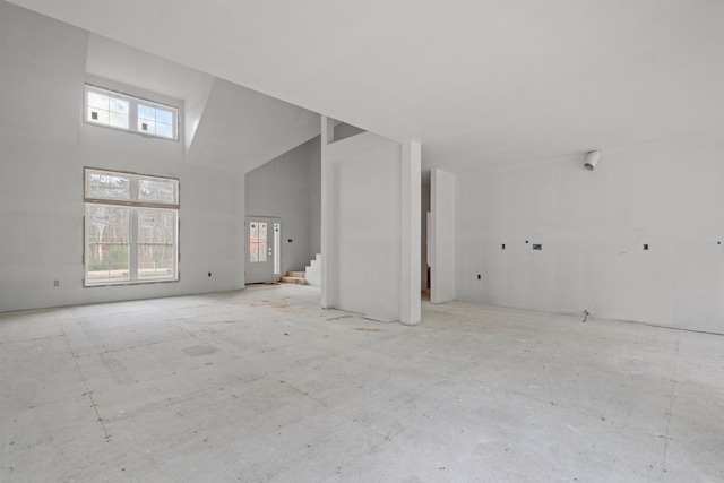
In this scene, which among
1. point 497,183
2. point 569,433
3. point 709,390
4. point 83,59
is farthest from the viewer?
point 497,183

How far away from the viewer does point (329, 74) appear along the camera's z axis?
10.7ft

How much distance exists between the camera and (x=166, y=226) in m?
8.15

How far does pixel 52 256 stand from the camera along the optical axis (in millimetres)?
6531

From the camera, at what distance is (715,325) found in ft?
15.9

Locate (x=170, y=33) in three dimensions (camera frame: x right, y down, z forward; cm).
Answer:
(-143, -155, 260)

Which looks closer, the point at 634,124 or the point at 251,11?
the point at 251,11

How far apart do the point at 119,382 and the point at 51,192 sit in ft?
18.0

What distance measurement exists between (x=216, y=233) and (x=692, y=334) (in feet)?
30.4

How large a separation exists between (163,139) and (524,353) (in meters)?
8.32

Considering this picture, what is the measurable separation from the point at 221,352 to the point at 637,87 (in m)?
5.18

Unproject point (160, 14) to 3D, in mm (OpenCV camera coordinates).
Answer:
(-1385, -1559, 2385)

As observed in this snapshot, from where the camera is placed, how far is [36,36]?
4.97 meters

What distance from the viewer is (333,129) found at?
668 centimetres

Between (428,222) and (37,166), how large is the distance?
27.3 feet

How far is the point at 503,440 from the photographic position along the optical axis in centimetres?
220

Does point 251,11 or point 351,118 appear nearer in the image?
point 251,11

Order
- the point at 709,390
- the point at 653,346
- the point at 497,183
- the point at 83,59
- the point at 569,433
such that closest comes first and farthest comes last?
the point at 569,433
the point at 709,390
the point at 653,346
the point at 83,59
the point at 497,183

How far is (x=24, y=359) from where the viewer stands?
368cm

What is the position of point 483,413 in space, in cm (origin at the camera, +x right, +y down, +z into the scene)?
(89, 126, 255)

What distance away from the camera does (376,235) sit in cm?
590

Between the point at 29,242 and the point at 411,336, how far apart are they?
701 cm

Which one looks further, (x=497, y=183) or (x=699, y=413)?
(x=497, y=183)
